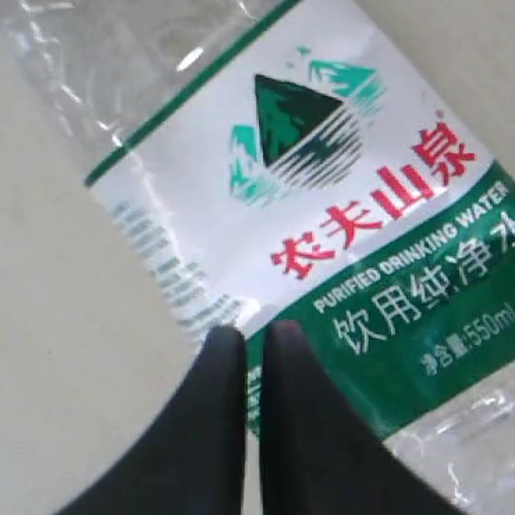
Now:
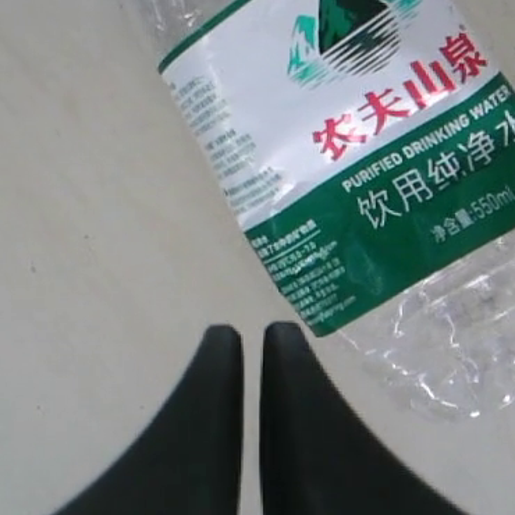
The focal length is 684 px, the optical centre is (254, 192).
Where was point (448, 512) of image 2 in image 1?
on the gripper
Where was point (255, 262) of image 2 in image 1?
hidden
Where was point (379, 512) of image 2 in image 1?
on the gripper
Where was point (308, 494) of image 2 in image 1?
on the gripper
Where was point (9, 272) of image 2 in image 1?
out of view
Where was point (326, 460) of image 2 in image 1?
on the gripper
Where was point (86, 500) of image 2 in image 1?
on the gripper
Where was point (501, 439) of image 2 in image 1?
out of view
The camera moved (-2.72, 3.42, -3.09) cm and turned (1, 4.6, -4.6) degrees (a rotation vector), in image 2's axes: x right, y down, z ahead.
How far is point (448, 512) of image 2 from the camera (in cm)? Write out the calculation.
In image 1: it moves with the camera, so can't triangulate
Depth: about 6.7 cm
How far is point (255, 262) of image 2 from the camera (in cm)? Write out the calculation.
In image 1: hidden, so can't triangulate
Depth: about 22.9 cm
